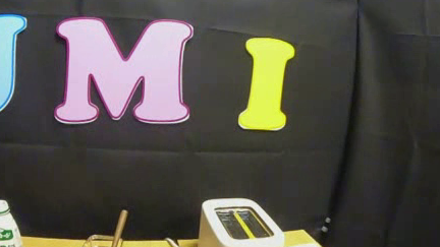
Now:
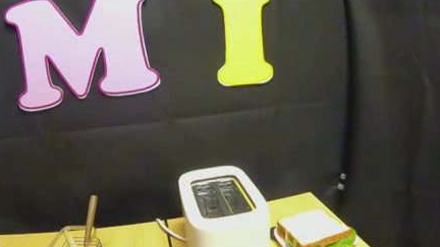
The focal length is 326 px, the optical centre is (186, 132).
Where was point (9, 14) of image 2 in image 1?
[62, 27]
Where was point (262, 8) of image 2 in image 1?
[286, 63]
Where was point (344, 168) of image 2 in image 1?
[330, 213]
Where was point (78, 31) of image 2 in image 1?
[125, 56]
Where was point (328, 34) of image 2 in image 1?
[338, 91]
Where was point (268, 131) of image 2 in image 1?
[271, 173]
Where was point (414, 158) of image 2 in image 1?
[395, 207]
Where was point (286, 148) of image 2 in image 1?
[284, 190]
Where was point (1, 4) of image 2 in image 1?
[55, 15]
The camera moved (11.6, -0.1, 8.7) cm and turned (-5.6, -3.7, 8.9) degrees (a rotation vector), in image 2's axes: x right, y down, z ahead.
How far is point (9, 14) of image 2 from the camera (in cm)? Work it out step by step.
Same point in image 1: (62, 27)
Lens distortion: too large to triangulate
Depth by eye ≈ 69.6 cm
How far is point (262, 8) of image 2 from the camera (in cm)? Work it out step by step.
Same point in image 1: (286, 63)
Lens distortion: too large to triangulate
Depth by eye ≈ 83.4 cm
